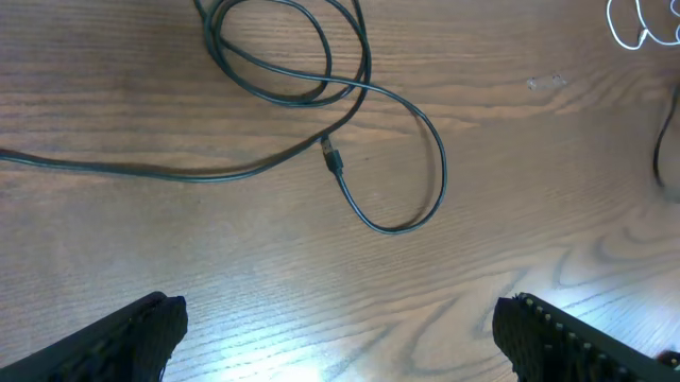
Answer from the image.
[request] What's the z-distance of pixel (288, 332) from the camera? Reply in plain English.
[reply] The estimated depth of pixel (288, 332) from the camera is 0.297 meters.
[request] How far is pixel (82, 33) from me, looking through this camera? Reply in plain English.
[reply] In this image, the depth of pixel (82, 33) is roughly 0.258 meters.
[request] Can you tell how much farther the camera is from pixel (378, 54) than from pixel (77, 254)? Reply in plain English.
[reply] The offset in depth of pixel (378, 54) relative to pixel (77, 254) is 0.119 meters.
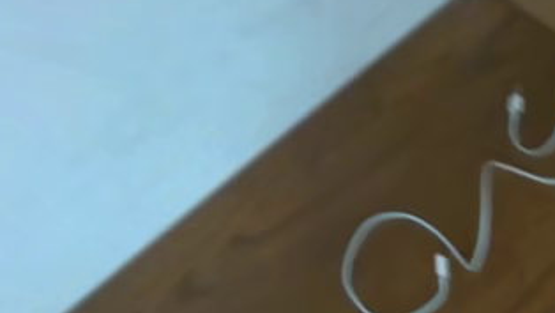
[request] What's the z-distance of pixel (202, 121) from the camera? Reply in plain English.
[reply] The estimated depth of pixel (202, 121) from the camera is 0.585 meters.
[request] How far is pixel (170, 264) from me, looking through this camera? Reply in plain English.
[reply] In this image, the depth of pixel (170, 264) is roughly 0.630 meters.
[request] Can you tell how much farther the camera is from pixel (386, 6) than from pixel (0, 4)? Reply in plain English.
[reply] The offset in depth of pixel (386, 6) relative to pixel (0, 4) is 0.159 meters.
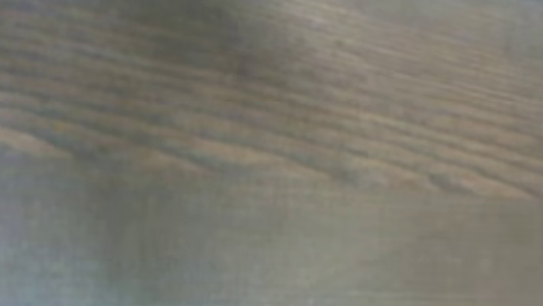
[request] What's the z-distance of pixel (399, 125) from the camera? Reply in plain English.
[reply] The estimated depth of pixel (399, 125) from the camera is 0.397 meters.
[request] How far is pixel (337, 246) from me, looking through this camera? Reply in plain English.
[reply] In this image, the depth of pixel (337, 246) is roughly 0.363 meters.
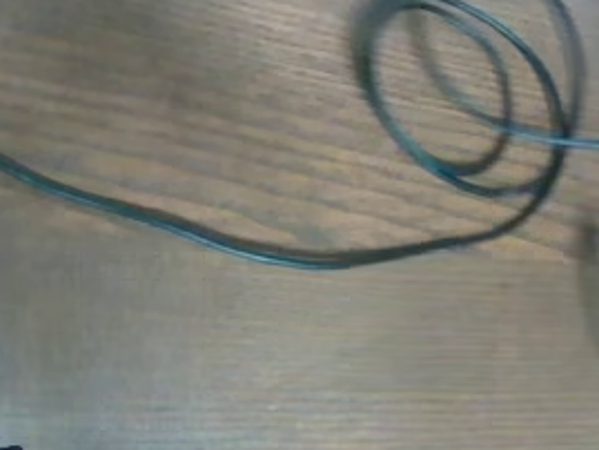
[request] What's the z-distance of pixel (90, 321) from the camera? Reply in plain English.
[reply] The estimated depth of pixel (90, 321) from the camera is 0.337 meters.
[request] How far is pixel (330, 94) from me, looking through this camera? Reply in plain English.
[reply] In this image, the depth of pixel (330, 94) is roughly 0.405 meters.
